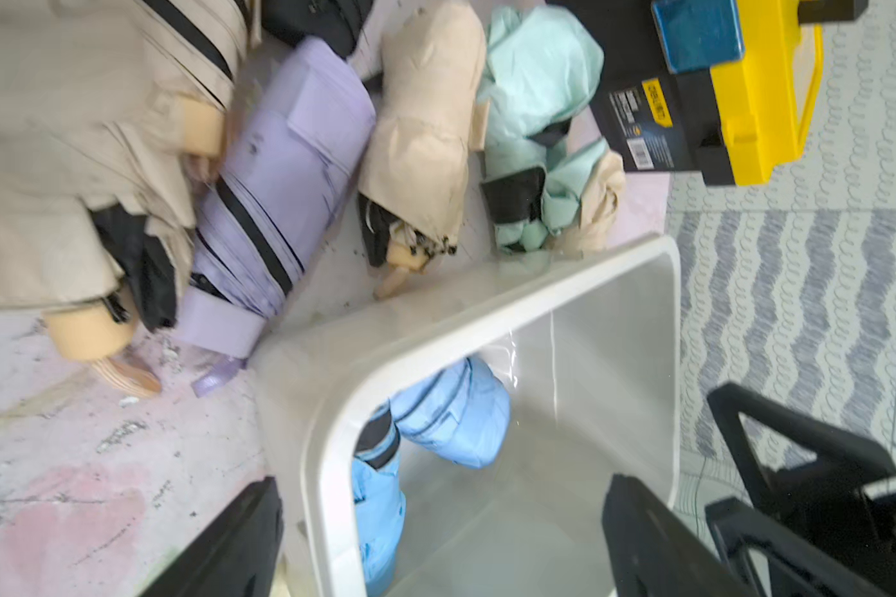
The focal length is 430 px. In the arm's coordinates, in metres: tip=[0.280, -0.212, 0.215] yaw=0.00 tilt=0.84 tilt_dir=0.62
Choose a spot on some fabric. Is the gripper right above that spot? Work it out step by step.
Fabric: at (415, 164)
Going straight down, the gripper lands at: (331, 432)
Offset right in the image: about 0.100 m
Offset up in the image: about 0.100 m
Image right, in the arm's axes = (cos(yaw), sin(yaw)) = (cos(0.00), sin(0.00)) = (1.000, 0.000)
Image up, in the arm's axes = (-sin(yaw), cos(yaw)) = (0.000, 1.000)
Move = offset right * image right + offset up * image up = 0.100 * (1.000, 0.000) + 0.100 * (0.000, 1.000) = (0.100, 0.100) m
New position = tip + move = (0.280, -0.212) + (0.100, 0.100) = (0.380, -0.112) m
Length of the move = sqrt(0.100^2 + 0.100^2) = 0.141 m
Lined up (within 0.02 m)? 0.141 >= 0.02, so no
